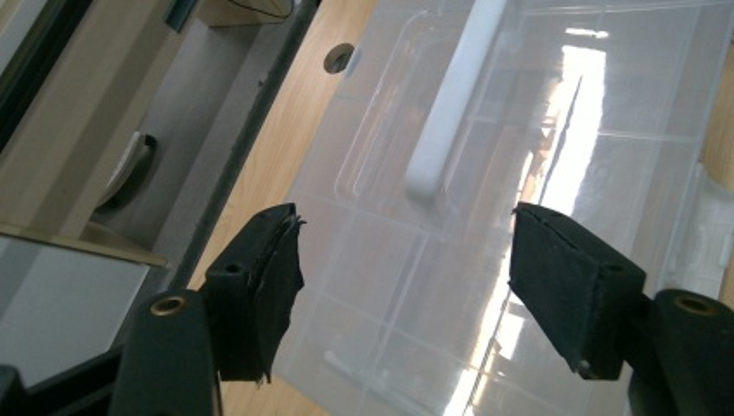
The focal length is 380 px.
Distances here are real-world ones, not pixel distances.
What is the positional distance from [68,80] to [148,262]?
644 millimetres

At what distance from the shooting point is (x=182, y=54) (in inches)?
75.45

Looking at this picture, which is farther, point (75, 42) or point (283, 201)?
point (75, 42)

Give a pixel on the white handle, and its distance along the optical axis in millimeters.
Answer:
[450, 104], 147 millimeters

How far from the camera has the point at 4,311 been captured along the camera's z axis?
3.469 ft

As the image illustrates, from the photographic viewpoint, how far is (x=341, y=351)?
32.7cm

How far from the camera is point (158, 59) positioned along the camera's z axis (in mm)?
1265

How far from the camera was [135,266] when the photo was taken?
1.34 metres

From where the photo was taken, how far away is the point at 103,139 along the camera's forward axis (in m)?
1.19

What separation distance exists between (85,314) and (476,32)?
4.970 feet

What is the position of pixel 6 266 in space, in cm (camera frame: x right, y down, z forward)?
(-100.6, 16.2, 103.9)

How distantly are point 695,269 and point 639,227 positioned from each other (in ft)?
0.13

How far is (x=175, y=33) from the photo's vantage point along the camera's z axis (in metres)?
1.30

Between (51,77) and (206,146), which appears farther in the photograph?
(206,146)

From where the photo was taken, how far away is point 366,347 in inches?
12.50

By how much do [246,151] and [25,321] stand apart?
850 mm

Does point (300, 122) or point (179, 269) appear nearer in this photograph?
point (300, 122)

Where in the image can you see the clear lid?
[485, 215]

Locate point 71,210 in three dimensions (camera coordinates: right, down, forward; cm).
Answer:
(-92.2, 0.9, 116.2)
